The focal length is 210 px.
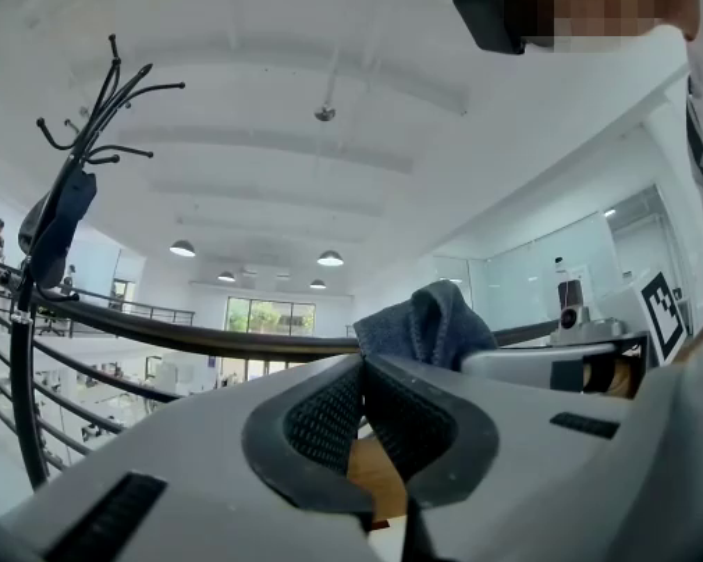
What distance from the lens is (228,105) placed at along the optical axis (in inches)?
101.43

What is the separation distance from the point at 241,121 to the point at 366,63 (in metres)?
2.419

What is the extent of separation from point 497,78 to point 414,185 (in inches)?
111.45

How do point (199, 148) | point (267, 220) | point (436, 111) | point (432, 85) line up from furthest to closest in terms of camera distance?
point (267, 220)
point (199, 148)
point (436, 111)
point (432, 85)

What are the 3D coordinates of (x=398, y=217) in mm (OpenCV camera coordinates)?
(1298, -1730, 5464)

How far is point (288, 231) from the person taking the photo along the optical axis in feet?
20.320

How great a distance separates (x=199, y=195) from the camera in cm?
454.1

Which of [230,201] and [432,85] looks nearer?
[432,85]

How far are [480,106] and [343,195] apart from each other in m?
3.540

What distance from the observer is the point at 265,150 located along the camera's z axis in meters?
3.616

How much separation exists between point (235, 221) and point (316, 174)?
3.123 m

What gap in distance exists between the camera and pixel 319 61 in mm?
2024

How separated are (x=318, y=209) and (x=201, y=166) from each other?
304.9 cm

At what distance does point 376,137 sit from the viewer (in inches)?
132.58

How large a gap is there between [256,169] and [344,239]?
3356 millimetres

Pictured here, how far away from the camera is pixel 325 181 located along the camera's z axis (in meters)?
4.462

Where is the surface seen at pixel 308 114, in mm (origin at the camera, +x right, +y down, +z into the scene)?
(-786, -2838, 2921)

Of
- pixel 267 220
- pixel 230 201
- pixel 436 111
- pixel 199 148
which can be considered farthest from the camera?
pixel 267 220

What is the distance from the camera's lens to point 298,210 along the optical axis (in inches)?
210.48

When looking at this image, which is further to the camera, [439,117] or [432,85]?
[439,117]

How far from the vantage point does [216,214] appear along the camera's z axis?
5368 mm

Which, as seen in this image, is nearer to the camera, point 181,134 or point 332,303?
point 181,134

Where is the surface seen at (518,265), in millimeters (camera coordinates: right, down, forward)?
(4151, -300, 4347)
